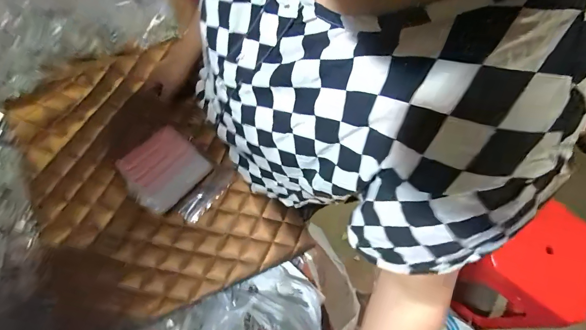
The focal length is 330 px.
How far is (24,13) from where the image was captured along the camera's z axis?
0.65 m

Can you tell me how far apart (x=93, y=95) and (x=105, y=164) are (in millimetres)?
162

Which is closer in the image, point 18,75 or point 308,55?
point 308,55

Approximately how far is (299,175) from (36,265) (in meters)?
0.48

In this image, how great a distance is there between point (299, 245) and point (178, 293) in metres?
0.22

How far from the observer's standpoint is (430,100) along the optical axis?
18.2 cm

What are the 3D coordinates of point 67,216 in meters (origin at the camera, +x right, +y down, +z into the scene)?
(-0.397, 0.090, 0.574)

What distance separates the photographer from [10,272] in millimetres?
514

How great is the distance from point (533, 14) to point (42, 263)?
2.243ft

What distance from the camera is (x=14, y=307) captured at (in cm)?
48.6

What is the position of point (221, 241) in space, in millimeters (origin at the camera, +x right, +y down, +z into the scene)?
(-130, 139, 591)

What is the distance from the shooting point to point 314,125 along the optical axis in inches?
10.66

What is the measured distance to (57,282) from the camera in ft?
1.72

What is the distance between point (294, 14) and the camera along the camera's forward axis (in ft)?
0.81

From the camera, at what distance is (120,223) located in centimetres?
58.9

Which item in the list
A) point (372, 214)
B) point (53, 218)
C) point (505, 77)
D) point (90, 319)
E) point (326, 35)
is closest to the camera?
point (505, 77)

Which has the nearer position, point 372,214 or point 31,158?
point 372,214

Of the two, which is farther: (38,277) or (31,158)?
(31,158)

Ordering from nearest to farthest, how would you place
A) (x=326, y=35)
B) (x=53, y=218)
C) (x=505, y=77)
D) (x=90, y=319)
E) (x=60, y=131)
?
1. (x=505, y=77)
2. (x=326, y=35)
3. (x=90, y=319)
4. (x=53, y=218)
5. (x=60, y=131)

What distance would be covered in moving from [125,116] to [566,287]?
1256 millimetres

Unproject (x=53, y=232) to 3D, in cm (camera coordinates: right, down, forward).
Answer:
(-41.0, 11.6, 55.8)

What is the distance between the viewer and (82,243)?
0.56 meters

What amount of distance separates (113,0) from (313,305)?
2.378 feet
